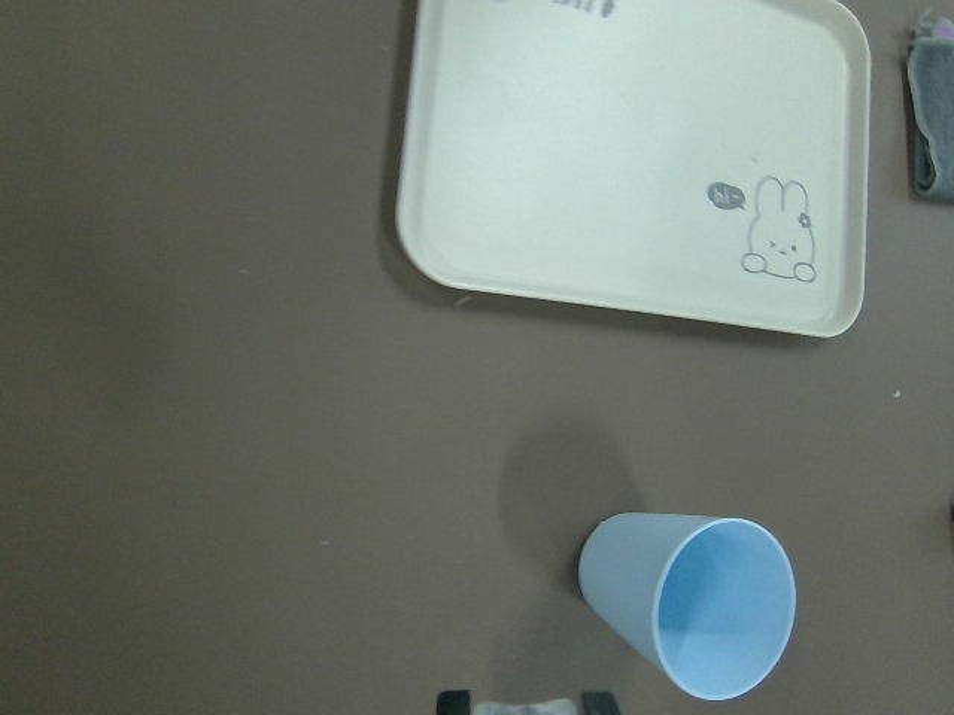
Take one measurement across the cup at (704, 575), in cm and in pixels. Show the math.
True span ≈ 7.2 cm
Edge pixels: (639, 650), (752, 521)
Span in the image = √((752 − 639)² + (650 − 521)²) = 171 px
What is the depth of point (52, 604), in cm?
27.0
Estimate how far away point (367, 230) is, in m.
0.33
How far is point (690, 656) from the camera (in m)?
0.32
